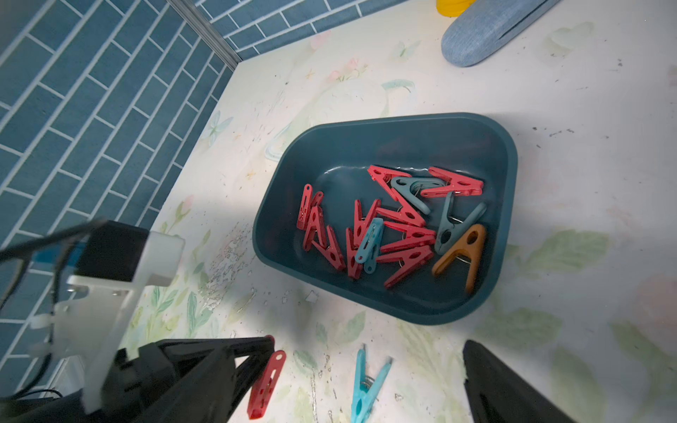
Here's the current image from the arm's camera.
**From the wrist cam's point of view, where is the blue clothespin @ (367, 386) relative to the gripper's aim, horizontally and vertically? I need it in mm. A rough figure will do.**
Right 23 mm, then down 137 mm.

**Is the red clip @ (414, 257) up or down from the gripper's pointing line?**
Down.

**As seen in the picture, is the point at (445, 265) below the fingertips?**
No.

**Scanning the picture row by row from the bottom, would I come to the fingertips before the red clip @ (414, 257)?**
Yes.

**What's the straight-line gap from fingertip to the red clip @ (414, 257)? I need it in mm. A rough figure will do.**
158 mm.

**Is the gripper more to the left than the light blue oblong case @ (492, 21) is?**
Yes.

